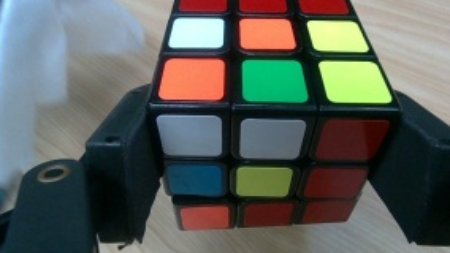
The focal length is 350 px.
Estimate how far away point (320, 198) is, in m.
0.094
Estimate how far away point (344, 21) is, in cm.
9.3
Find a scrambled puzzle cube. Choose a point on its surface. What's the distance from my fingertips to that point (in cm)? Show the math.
Where the fingertips would meet: at (254, 113), depth ≈ 11.2 cm
Scrambled puzzle cube: at (273, 105), depth ≈ 7.4 cm
Forward = object depth − fingertip depth = 7.4 − 11.2 = -3.8 cm
Right of the fingertips ≈ 0.1 cm
Down from the fingertips ≈ -0.4 cm
Distance = √(forward² + right² + down²) = √((-3.8)² + 0.1² + (-0.4)²) = 3.8 cm
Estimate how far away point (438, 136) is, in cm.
6.7
